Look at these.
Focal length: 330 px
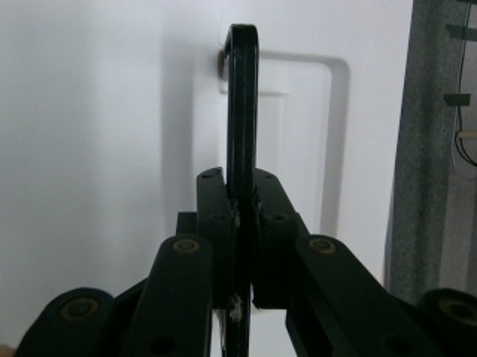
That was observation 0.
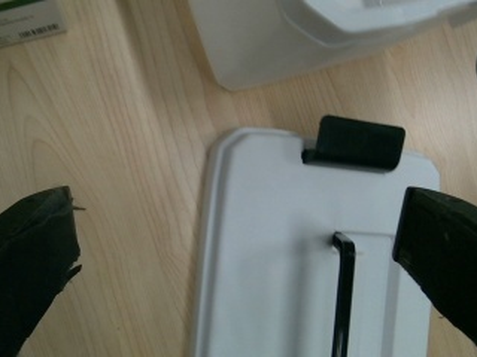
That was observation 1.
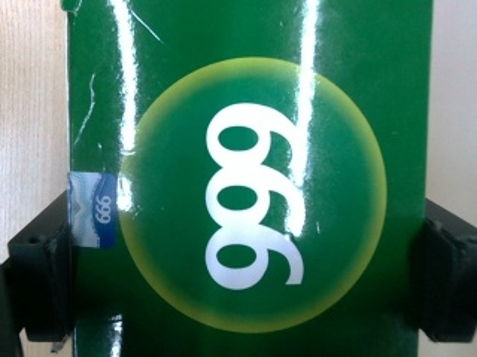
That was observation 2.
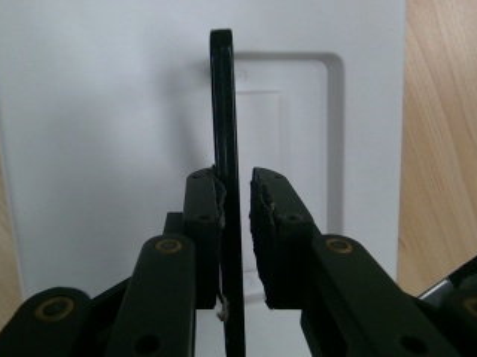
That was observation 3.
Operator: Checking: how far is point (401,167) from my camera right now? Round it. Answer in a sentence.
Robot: Point (401,167) sits about 0.2 m away.
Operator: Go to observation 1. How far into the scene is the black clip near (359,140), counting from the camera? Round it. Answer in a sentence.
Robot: It's roughly 0.2 m from the lens.
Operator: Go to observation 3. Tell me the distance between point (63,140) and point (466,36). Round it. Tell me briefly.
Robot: Best guess: 0.2 m.
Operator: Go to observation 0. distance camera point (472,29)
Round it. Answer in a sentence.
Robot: I'd estimate 1.3 m.
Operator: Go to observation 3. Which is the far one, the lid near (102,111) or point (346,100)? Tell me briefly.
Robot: point (346,100)
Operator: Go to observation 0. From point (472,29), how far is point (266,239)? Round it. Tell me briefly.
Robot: Around 1.7 m.
